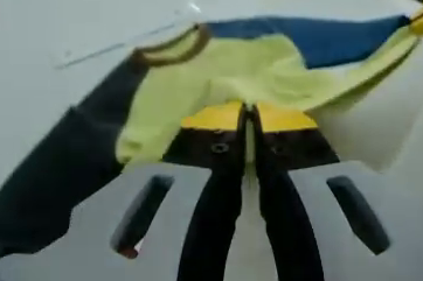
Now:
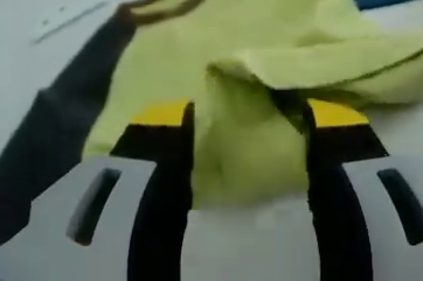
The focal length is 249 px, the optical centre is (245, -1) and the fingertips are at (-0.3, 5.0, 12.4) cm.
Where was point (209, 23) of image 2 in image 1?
[204, 70]
